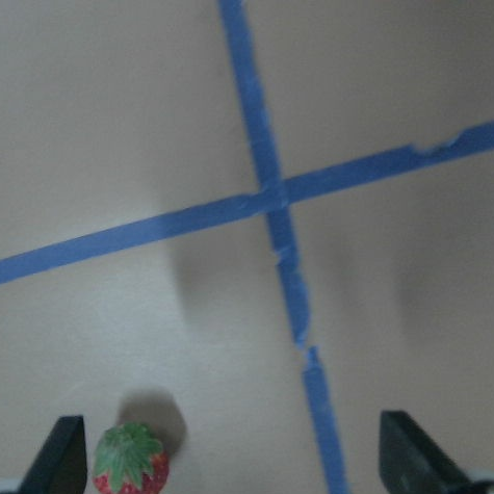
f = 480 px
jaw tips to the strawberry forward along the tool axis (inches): 1.3
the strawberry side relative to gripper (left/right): left
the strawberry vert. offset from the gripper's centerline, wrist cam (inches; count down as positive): 1.4
